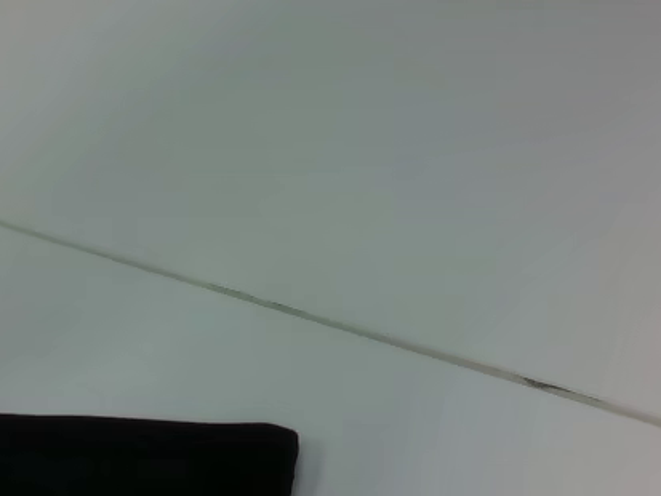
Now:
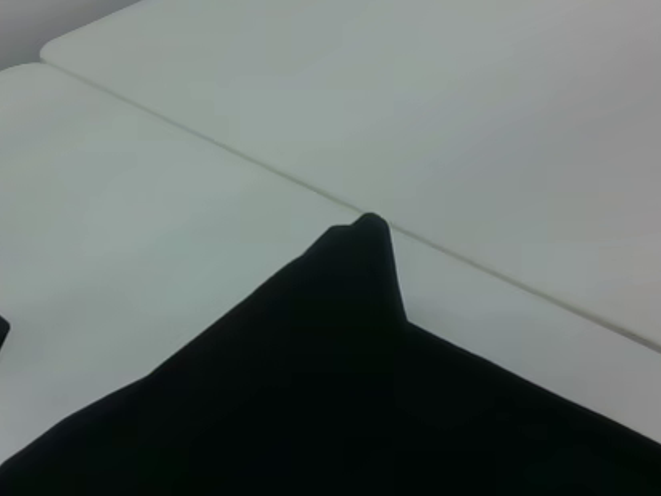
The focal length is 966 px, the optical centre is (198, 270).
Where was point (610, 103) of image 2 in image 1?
[198, 74]
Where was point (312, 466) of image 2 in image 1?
out of view
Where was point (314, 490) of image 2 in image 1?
out of view
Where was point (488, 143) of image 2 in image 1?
[89, 127]
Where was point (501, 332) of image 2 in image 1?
[105, 309]
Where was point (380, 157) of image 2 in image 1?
out of view
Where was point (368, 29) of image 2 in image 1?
out of view
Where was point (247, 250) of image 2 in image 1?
out of view
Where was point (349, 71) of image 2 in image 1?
out of view
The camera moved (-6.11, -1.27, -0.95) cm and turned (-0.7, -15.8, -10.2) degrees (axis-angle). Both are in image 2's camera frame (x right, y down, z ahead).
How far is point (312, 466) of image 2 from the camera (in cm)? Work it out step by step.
Match in image 1: out of view, so can't triangulate
Estimated depth ≈ 38.8 cm
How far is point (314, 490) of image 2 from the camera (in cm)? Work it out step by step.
Match in image 1: out of view, so can't triangulate
Estimated depth ≈ 37.8 cm
